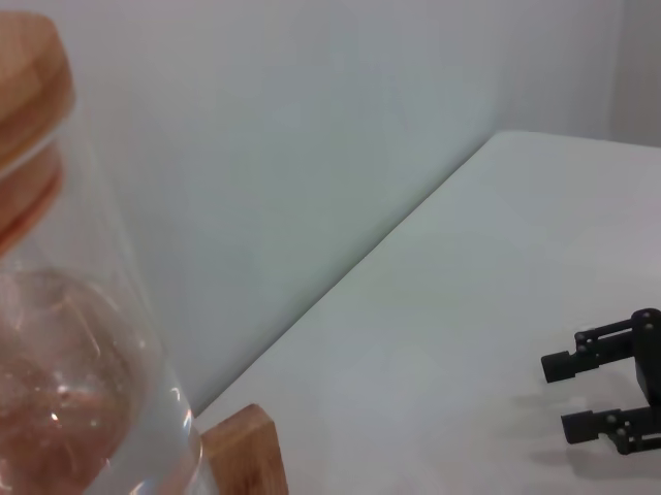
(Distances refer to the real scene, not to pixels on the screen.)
| distance pixel (153, 333) to pixel (449, 239) | 32.3 centimetres. |
| depth to pixel (428, 81) | 63.8 centimetres. |
| pixel (331, 185) distance from viewpoint | 55.3 centimetres. |
| pixel (220, 381) ↔ pixel (239, 94) distance | 22.4 centimetres. |
| pixel (422, 177) to pixel (428, 81) dist | 10.4 centimetres. |
| camera proximity pixel (422, 177) vs pixel (153, 333) | Pixel (153, 333). |
